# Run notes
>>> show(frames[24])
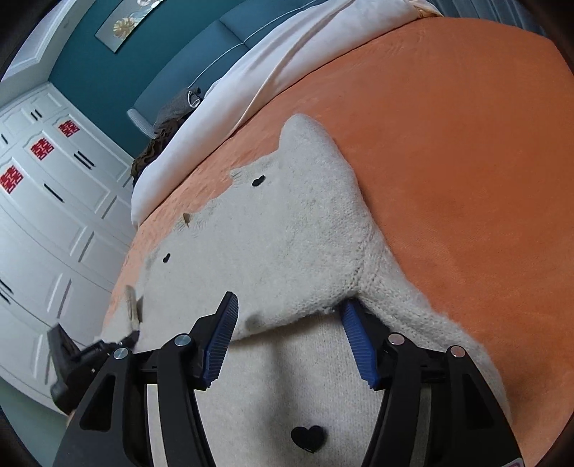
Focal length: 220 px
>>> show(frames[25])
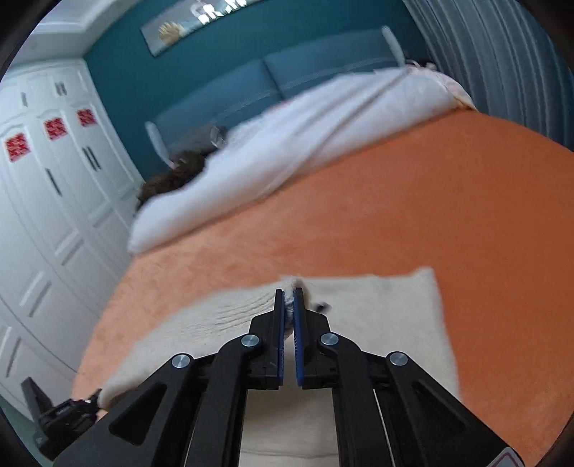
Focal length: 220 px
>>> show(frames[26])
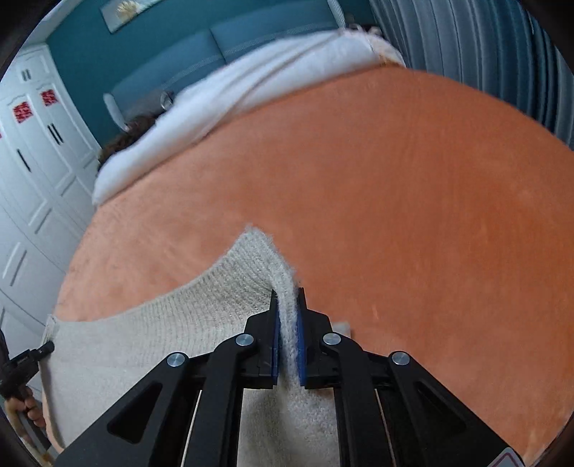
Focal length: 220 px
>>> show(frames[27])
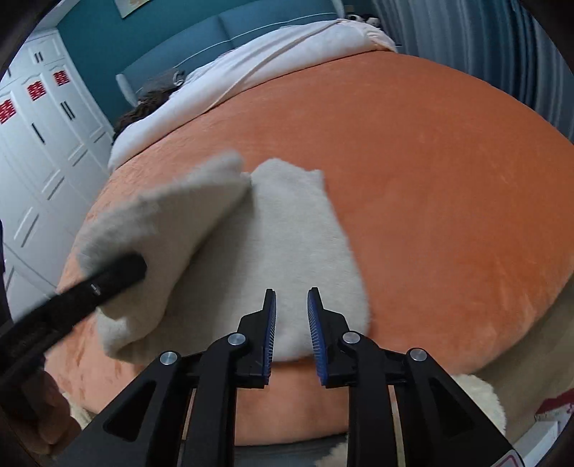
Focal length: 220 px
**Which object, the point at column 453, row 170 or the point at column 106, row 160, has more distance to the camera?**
The point at column 106, row 160

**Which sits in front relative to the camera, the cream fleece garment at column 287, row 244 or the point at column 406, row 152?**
The cream fleece garment at column 287, row 244

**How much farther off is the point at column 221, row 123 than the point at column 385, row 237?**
39.4 cm

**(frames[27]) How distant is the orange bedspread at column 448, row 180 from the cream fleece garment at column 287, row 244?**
23.0 cm

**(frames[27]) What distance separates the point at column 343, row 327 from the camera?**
8.8 cm

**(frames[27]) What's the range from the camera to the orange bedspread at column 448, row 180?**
23.0 cm

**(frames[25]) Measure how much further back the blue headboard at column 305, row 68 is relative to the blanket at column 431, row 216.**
81.1 cm

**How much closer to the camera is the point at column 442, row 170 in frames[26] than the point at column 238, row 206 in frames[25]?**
41.3 cm

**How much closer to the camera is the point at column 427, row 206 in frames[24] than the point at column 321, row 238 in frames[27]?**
9.1 cm

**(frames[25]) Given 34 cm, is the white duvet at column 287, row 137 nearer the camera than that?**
No

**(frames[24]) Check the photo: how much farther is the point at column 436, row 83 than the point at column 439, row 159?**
4.6 cm

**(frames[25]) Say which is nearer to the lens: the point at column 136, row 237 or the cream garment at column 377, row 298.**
The cream garment at column 377, row 298

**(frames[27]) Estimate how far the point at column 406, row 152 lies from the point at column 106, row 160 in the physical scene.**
222.8 cm

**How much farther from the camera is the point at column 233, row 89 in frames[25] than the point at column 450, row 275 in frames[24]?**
111.1 cm

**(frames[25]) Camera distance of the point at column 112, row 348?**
38.9 cm

